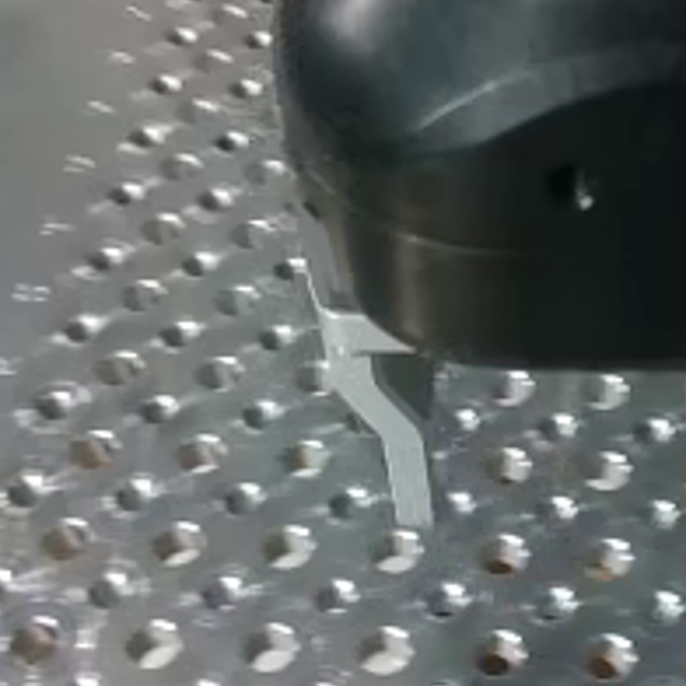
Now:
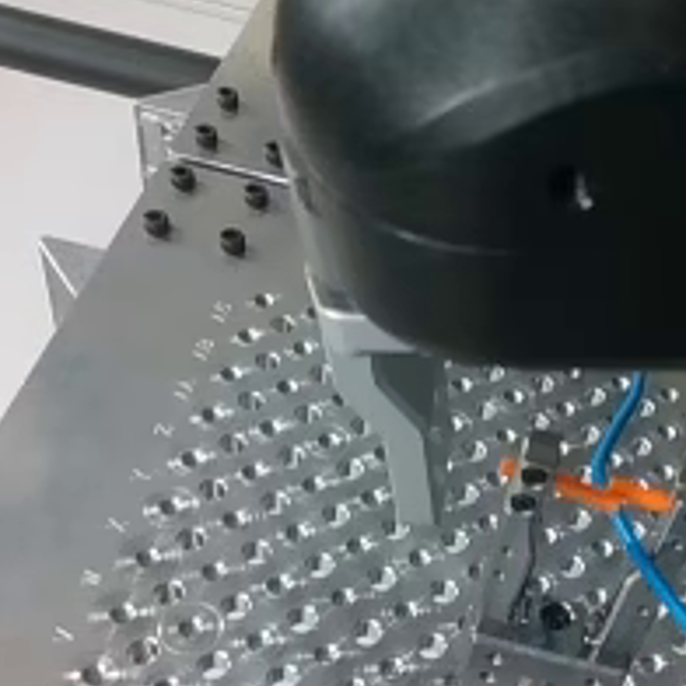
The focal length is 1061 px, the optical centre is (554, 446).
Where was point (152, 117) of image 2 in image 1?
out of view
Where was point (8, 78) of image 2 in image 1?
out of view
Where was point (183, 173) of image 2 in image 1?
out of view
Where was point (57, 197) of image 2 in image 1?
out of view
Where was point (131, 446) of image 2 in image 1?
out of view
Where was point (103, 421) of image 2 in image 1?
out of view
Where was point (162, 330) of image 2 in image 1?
out of view
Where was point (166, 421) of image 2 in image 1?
out of view
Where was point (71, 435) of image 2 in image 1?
out of view
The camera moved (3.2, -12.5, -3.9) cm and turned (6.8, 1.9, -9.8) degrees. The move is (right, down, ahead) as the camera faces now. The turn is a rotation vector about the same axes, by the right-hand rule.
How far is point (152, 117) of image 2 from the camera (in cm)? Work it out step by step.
In image 1: out of view, so can't triangulate
Depth by eye ~ 49.3 cm
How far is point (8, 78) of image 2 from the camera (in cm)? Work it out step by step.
In image 1: out of view, so can't triangulate
Depth by eye ~ 50.5 cm
